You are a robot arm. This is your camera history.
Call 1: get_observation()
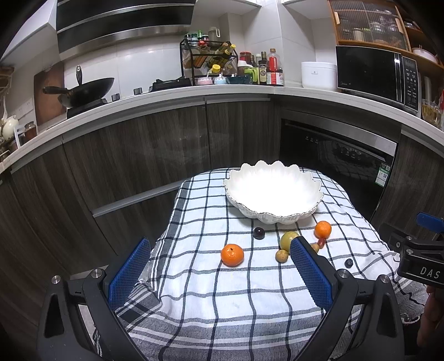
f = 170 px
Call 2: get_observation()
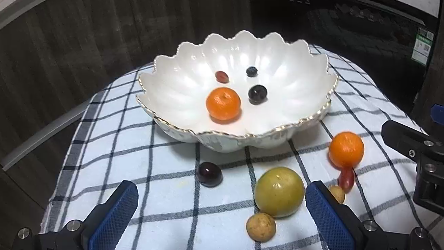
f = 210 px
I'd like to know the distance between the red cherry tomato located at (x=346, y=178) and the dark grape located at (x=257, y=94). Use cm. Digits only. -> 17.1
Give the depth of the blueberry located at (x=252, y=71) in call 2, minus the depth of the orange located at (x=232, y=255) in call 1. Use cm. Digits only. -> 5.2
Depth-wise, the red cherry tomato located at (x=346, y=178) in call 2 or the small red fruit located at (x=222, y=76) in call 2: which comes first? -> red cherry tomato
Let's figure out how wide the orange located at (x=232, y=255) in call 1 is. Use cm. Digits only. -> 4.6
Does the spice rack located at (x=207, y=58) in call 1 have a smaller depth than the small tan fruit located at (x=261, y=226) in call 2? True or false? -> False.
